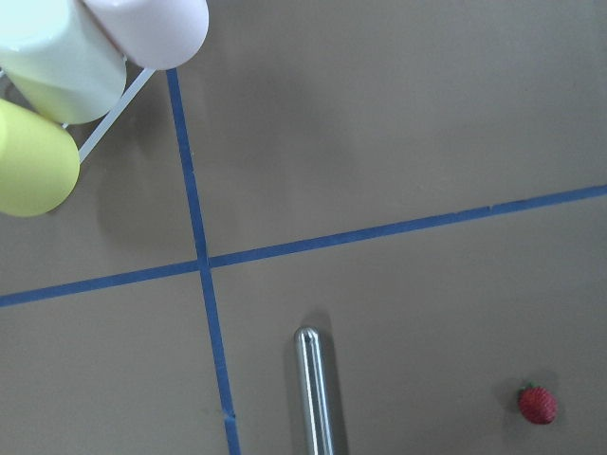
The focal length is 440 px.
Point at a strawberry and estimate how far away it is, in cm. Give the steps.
Pixel: (538, 407)
Endpoints: (524, 417), (549, 392)
Size in the image = √((549 − 524)² + (417 − 392)²) = 35 px
Physical size ≈ 3.1 cm
Depth = focal length × physical size / size in the image = 440 × 3.1 / 35 = 39.0 cm
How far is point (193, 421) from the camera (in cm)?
39.0
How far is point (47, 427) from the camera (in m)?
0.39
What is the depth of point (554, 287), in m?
0.40
